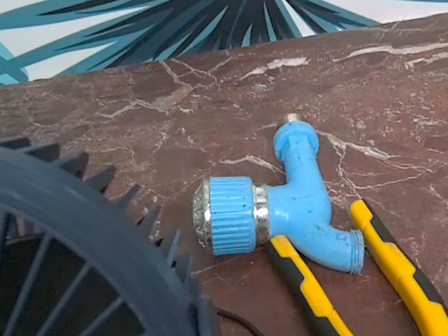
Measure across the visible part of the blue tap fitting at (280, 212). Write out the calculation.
Real size ≈ 6.8 cm
Opposite edges: (206, 246), (327, 192)
Size in pixels = √((327 - 206)² + (246 - 192)²) = 133 px
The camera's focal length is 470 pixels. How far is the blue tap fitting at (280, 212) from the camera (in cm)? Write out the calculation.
Distance = focal length × real size / size in pixels = 470 × 6.8 / 133 = 24.0 cm
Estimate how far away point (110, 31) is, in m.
0.422
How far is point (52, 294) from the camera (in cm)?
10.5
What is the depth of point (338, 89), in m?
0.343
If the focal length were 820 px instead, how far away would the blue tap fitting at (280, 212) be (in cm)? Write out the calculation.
Distance = focal length × real size / size in pixels = 820 × 6.8 / 133 = 41.9 cm
